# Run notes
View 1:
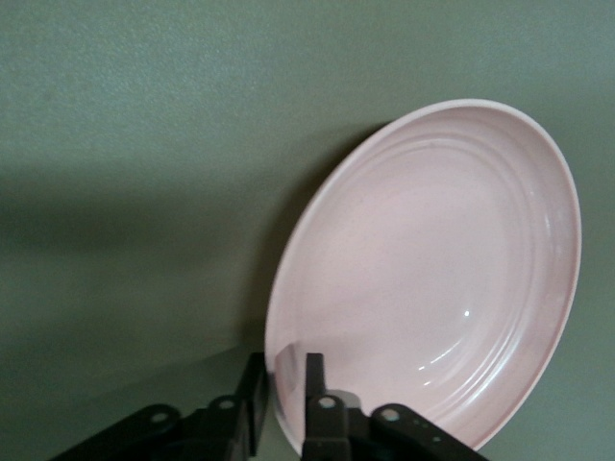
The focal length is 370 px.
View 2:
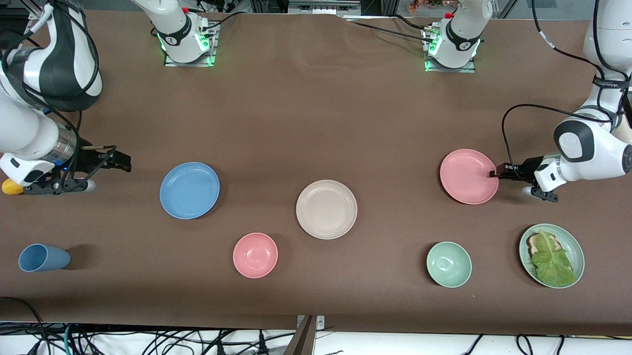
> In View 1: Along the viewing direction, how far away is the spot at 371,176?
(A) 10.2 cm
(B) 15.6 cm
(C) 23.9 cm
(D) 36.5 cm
(B)
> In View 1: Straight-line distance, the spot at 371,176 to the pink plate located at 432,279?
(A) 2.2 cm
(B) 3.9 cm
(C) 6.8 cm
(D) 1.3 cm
(C)
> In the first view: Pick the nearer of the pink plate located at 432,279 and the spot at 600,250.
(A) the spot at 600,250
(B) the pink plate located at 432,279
(B)
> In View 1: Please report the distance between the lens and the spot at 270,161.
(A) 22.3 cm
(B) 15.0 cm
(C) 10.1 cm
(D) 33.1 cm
(B)
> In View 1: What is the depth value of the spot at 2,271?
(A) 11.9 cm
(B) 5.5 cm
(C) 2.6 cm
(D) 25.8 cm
(A)
